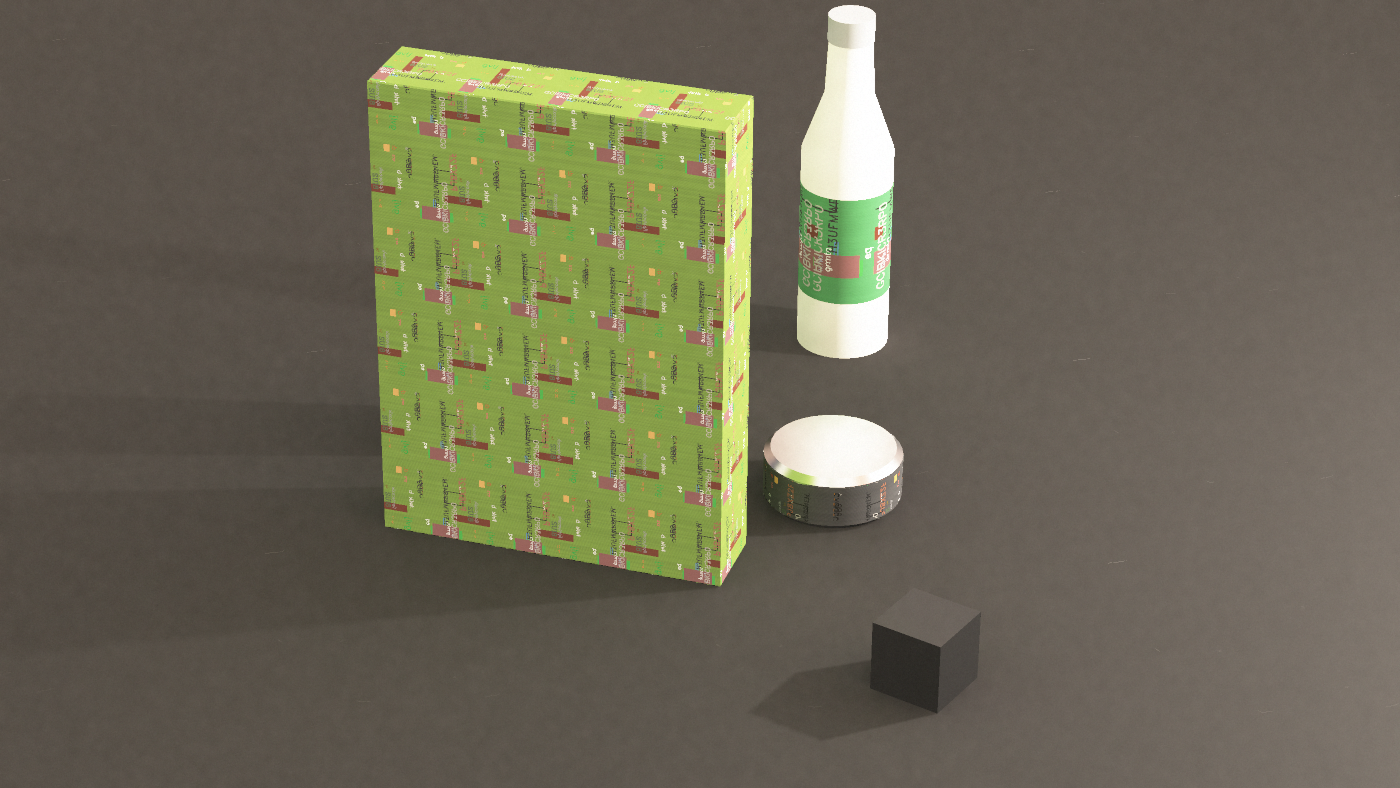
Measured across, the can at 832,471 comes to 0.08 m.
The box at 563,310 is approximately 0.22 m in width.
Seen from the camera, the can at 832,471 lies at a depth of 2.16 m.
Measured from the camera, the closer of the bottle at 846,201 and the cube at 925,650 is the cube.
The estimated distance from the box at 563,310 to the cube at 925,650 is 0.29 m.
